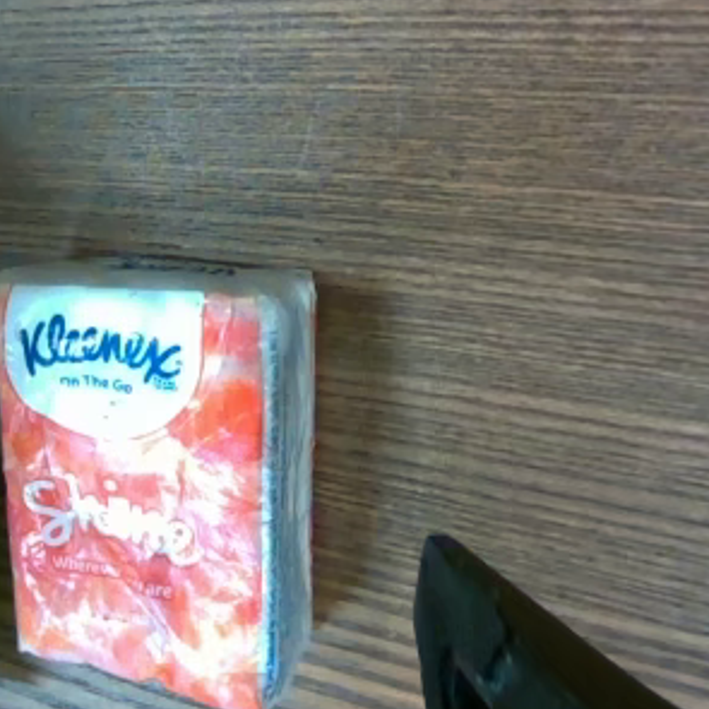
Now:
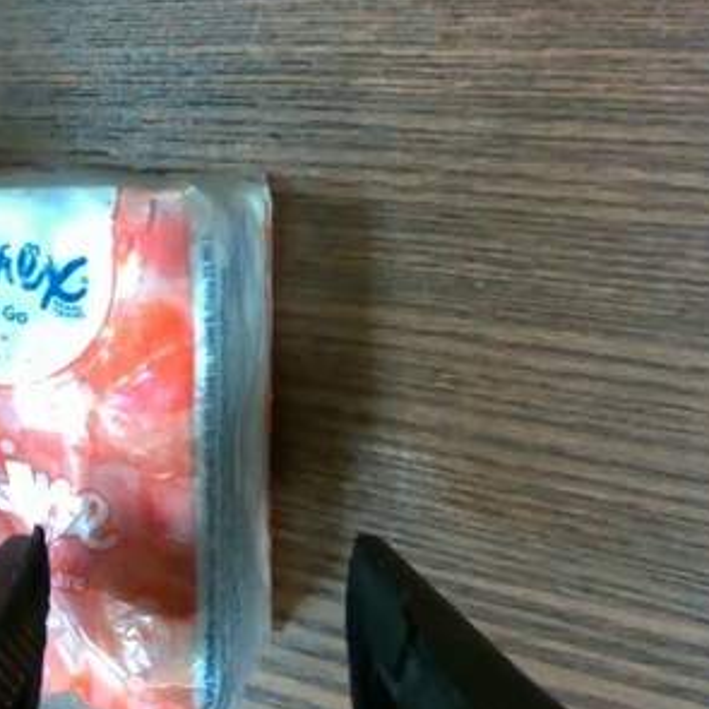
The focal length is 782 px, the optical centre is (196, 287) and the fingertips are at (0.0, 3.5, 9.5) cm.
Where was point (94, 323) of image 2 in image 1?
[186, 394]
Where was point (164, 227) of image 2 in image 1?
[242, 324]
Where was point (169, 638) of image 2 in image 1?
[240, 634]
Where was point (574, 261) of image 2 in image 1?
[550, 345]
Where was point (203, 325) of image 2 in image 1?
[270, 398]
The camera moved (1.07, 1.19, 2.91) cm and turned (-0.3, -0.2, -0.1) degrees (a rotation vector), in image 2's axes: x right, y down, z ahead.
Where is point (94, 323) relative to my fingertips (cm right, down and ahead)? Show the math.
Same point in image 1: (186, 394)
Lens distortion: small
Without the rotation = (186, 394) rotated by (0.3, 0.2, 0.1) degrees = (189, 390)
Parallax in x = 189 - 94 = 95 px
Pixels from centre = 189 - 196 = -7 px
Depth = (focal length * move right - pixels from centre * move ahead) / parallax = (782 * 1.07 - (-7) * 2.91) / 95 = (836.74 - (-20.37)) / 95 = 857.11 / 95 = 9.0 cm
Right of the camera = (x - centre x) * depth / focal length = (94 - 196) * 9.0 / 782 = -1.2 cm
Down from the camera = (y - centre y) * depth / focal length = (323 - 287) * 9.0 / 782 = 0.4 cm
Offset = (right, down, depth) - fingertips = (-1.2, 0.4, 9.0) - (0.0, 3.5, 9.5) = (-1.2, -3.1, -0.5) cm
Between the fingers? no
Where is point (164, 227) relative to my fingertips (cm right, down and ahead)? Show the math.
Same point in image 1: (242, 324)
Lens distortion: small
Without the rotation = (242, 324) rotated by (0.3, 0.2, 0.1) degrees = (245, 320)
Parallax in y = 320 - 227 = 93 px
Pixels from centre = 320 - 287 = 33 px
Depth = (focal length * move down - pixels from centre * move ahead) / parallax = (782 * 1.19 - 33 * 2.91) / 93 = (930.58 - 96.03) / 93 = 834.55 / 93 = 9.0 cm
Right of the camera = (x - centre x) * depth / focal length = (164 - 196) * 9.0 / 782 = -0.4 cm
Down from the camera = (y - centre y) * depth / focal length = (227 - 287) * 9.0 / 782 = -0.7 cm
Offset = (right, down, depth) - fingertips = (-0.4, -0.7, 9.0) - (0.0, 3.5, 9.5) = (-0.4, -4.2, -0.5) cm
Between the fingers? no
